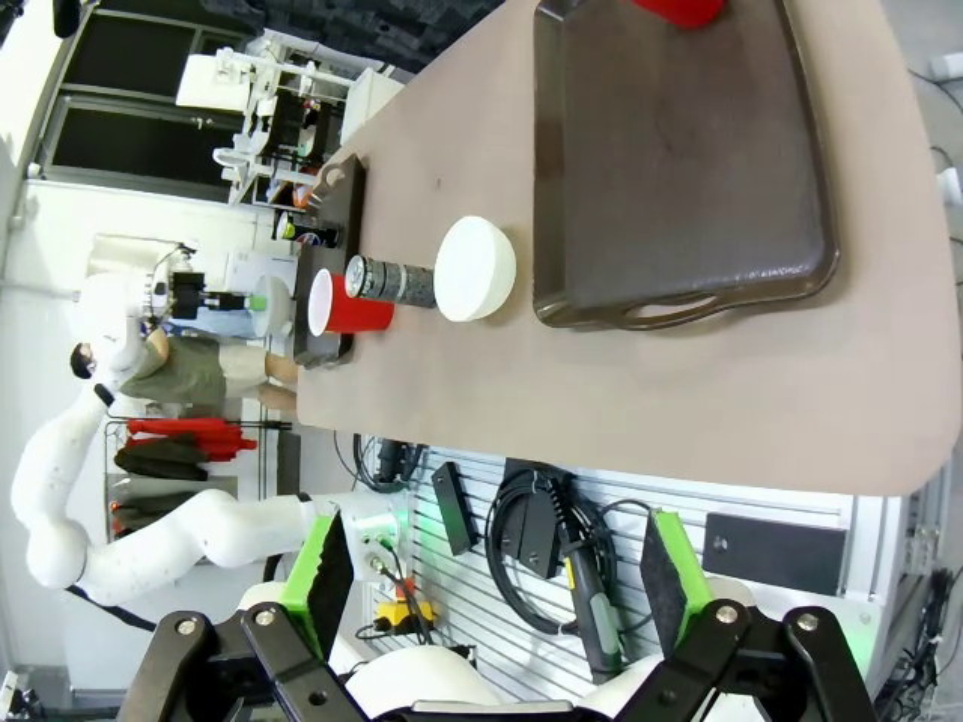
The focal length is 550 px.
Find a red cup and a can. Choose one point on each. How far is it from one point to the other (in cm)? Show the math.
Red cup: at (351, 312), depth: about 76.1 cm
Can: at (388, 280), depth: about 64.7 cm
Offset across the image: about 8.0 cm
Depth offset = 76.1 - 64.7 = 11.4 cm
Straight-line distance = sqrt(offset across the image^2 + depth offset^2) = sqrt(8.0^2 + 11.4^2) = 13.9 cm
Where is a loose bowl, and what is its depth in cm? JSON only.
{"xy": [474, 266], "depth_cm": 54.9}
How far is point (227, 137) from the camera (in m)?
3.498
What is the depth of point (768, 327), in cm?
34.6
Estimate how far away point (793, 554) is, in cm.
43.5
